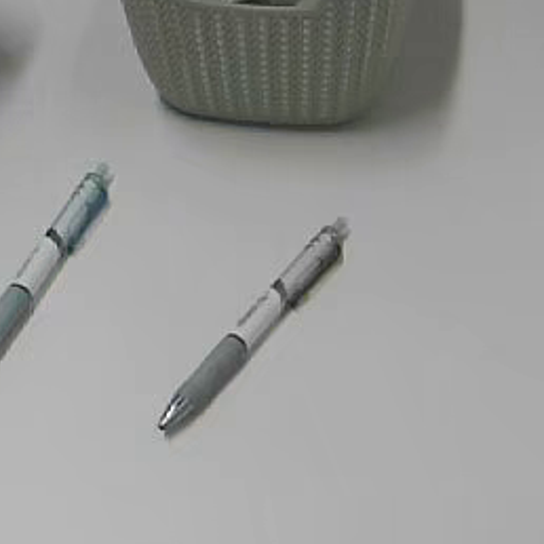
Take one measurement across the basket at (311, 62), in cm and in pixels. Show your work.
Actual size ~ 13.1 cm
Edge pixels: (136, 41), (399, 41)
Size in pixels = 399 - 136 = 263 px
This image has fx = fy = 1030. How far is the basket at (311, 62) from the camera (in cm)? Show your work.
Distance from the camera = focal length * actual size / size in pixels = 1030 * 13.1 / 263 = 51.3 cm
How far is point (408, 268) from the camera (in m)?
0.478
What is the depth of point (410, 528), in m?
0.392
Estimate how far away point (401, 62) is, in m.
0.577
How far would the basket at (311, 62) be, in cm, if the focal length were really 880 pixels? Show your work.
Distance from the camera = focal length * actual size / size in pixels = 880 * 13.1 / 263 = 43.8 cm
